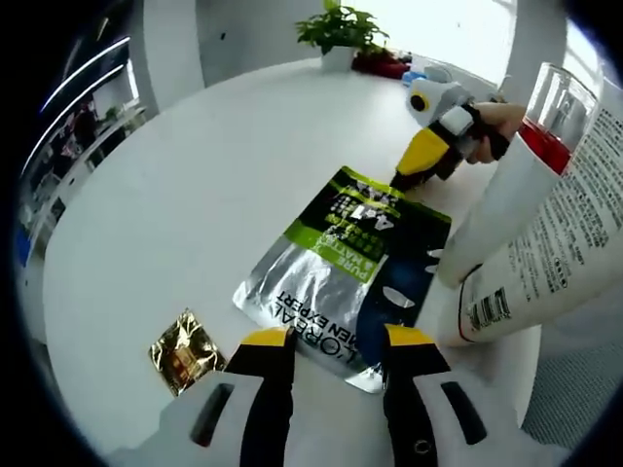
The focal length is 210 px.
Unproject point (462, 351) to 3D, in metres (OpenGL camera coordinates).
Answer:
(0.095, -0.081, -0.111)

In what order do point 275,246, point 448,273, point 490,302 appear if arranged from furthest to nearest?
point 275,246, point 448,273, point 490,302

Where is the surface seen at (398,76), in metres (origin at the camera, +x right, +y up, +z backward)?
(0.270, 0.657, -0.602)

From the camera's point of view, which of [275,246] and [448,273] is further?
[275,246]

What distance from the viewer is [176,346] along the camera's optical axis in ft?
0.343

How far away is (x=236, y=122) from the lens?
30.9 cm

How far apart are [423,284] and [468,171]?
0.208 meters

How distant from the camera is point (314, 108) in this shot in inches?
13.16

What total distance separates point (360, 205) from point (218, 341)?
0.525 ft

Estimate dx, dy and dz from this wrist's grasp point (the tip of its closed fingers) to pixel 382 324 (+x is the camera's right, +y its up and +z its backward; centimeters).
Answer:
(3.6, -0.5, 0.0)

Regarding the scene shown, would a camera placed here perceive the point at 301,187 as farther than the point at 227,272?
Yes

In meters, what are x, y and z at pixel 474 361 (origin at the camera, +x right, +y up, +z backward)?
(0.106, -0.090, -0.105)

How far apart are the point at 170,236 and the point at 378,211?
204 millimetres

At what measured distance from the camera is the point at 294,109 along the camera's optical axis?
33.2cm

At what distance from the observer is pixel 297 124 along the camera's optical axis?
28.9 centimetres

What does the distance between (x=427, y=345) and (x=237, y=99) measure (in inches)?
24.15

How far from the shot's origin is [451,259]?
130 mm

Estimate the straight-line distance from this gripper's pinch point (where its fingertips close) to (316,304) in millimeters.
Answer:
13

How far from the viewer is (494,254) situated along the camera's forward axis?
0.262ft

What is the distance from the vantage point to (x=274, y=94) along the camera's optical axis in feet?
1.340

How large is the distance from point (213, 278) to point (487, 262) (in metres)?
0.182

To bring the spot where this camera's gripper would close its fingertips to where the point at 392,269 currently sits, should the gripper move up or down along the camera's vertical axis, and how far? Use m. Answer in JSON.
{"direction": "up", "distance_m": 0.029}

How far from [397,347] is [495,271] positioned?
0.059 metres

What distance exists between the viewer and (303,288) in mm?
138

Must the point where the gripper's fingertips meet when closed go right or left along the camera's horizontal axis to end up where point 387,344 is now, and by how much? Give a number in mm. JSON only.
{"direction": "right", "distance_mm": 31}

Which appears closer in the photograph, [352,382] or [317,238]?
[352,382]

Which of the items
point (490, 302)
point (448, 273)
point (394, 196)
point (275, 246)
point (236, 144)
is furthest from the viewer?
point (236, 144)
